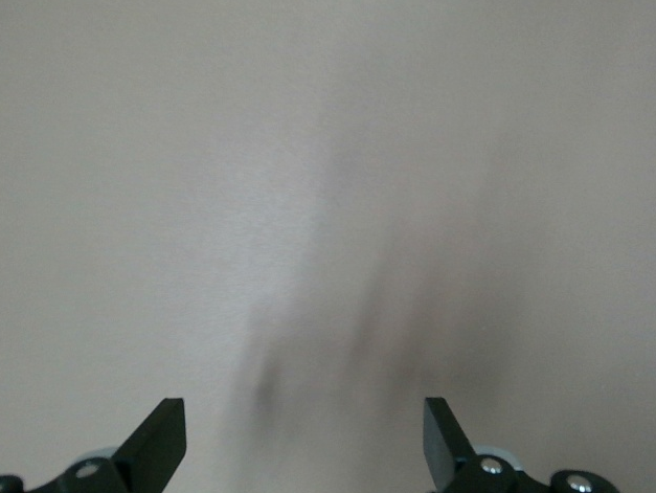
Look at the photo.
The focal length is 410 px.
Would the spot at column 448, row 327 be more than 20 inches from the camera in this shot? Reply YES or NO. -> NO
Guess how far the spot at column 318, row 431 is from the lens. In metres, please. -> That's 0.222 metres.
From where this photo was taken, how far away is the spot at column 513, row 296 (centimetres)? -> I'd say 22.7 centimetres.
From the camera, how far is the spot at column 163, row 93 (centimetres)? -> Estimated at 23.5 centimetres.
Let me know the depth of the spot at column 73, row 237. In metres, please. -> Somewhere near 0.228 metres.
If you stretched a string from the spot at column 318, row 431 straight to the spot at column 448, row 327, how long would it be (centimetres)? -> 9.2 centimetres or so.
